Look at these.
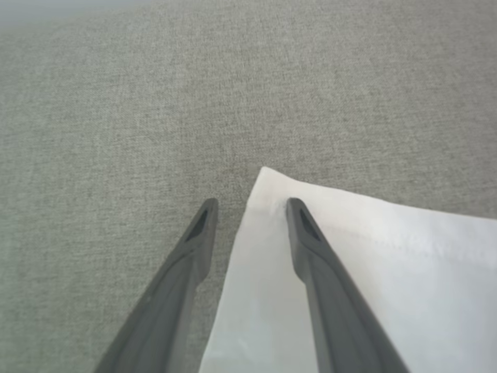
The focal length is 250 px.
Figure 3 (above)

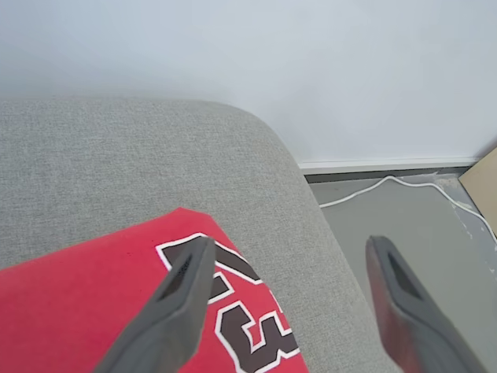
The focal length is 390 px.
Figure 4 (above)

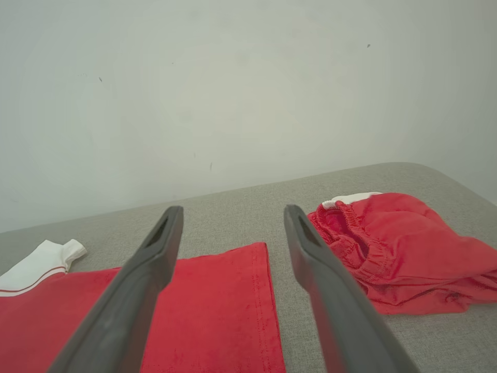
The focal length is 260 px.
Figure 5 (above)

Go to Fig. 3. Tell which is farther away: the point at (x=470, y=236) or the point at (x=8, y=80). The point at (x=8, y=80)
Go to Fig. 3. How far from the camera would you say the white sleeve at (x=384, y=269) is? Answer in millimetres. About 98 mm
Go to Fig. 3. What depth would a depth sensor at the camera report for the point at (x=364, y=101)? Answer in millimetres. About 111 mm
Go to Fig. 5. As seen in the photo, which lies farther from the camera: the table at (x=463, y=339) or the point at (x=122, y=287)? The table at (x=463, y=339)
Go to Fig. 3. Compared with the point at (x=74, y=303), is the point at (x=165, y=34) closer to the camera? No
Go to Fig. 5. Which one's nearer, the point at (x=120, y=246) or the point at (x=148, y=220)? The point at (x=120, y=246)
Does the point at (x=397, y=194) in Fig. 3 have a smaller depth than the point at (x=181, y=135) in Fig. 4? Yes
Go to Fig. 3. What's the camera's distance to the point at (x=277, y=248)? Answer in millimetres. About 101 mm
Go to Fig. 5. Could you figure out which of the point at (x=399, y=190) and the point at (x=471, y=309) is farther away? The point at (x=399, y=190)
